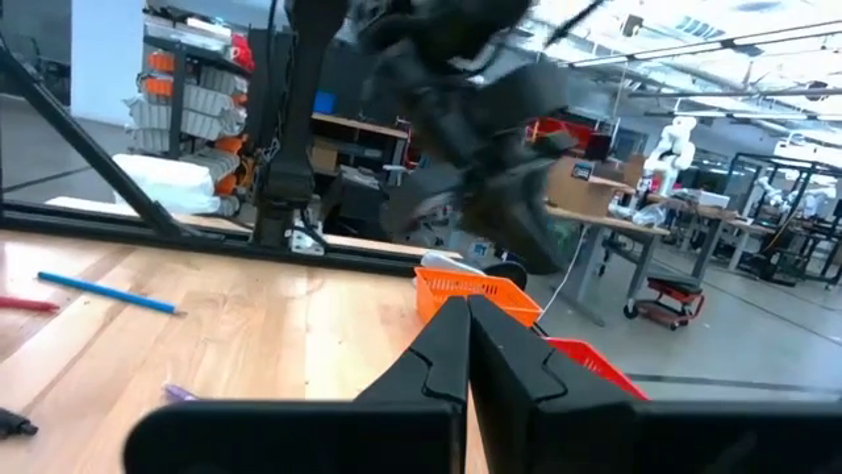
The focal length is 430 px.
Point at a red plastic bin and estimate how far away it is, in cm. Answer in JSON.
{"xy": [583, 348], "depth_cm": 47.2}
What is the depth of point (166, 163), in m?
2.16
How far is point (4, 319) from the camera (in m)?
0.39
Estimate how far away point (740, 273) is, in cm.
549.6
